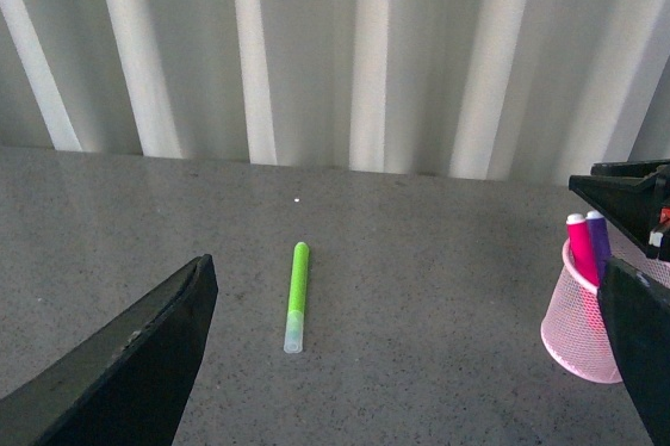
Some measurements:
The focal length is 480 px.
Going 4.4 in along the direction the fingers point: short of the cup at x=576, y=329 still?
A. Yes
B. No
A
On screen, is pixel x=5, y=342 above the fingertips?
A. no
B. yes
A
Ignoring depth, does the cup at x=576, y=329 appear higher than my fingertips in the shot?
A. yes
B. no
B
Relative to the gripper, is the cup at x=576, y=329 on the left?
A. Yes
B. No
B
